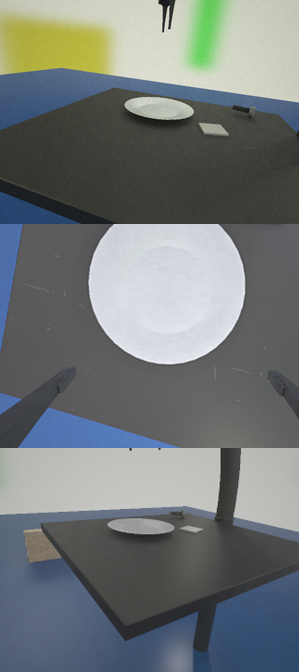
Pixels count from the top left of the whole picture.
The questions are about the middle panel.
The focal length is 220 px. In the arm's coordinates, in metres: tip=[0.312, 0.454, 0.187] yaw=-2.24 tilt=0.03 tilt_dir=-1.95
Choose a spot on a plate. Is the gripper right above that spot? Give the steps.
Plate: pixel (167, 283)
Going straight down, the gripper lands at: (170, 296)
Offset right in the image: about -0.005 m
Offset up in the image: about 0.019 m
Image right, in the arm's axes = (cos(yaw), sin(yaw)) = (cos(-2.24), sin(-2.24)) = (-0.620, -0.784)
Image up, in the arm's axes = (-sin(yaw), cos(yaw)) = (0.784, -0.620)
Move = offset right * image right + offset up * image up = -0.005 * (-0.620, -0.784) + 0.019 * (0.784, -0.620) = (0.018, -0.008) m
New position = tip + move = (0.312, 0.454) + (0.018, -0.008) = (0.330, 0.446) m
Distance to move = sqrt(0.018^2 + (-0.008)^2) = 0.01970 m
Lined up (within 0.02 m)? 0.01970 < 0.02, so yes
